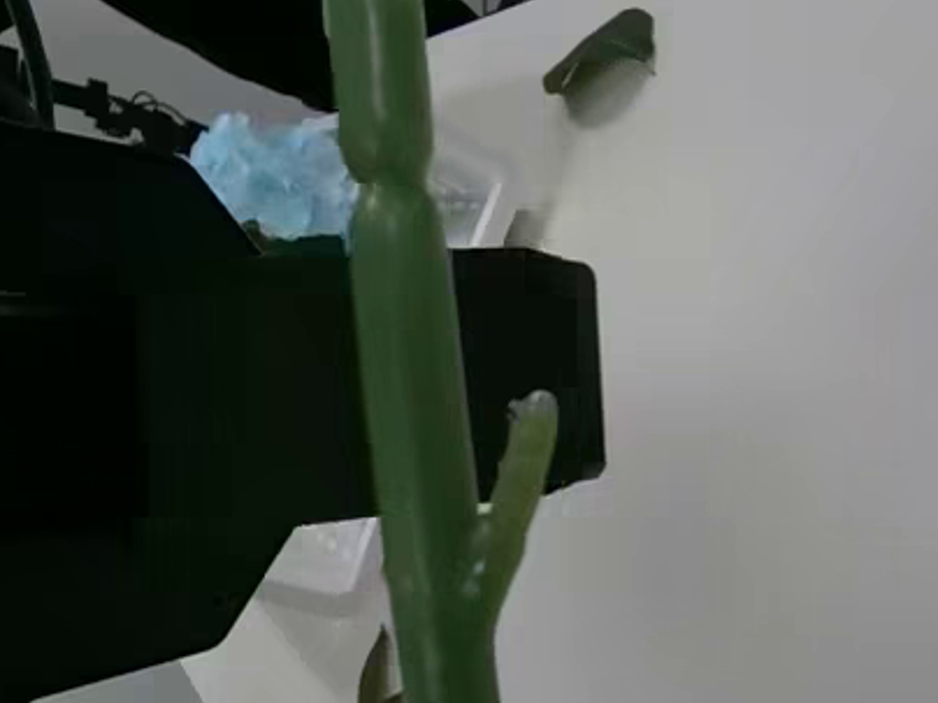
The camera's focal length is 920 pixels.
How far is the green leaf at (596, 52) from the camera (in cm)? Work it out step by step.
Real size ~ 7.5 cm
Edge pixels: (556, 66), (653, 33)
Size in pixels = sqrt((653 - 556)**2 + (66 - 33)**2) = 102 px
Depth = focal length * real size / size in pixels = 920 * 7.5 / 102 = 67.6 cm
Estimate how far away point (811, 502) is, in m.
0.414
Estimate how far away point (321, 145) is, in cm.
74.4
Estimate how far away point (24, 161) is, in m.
0.091
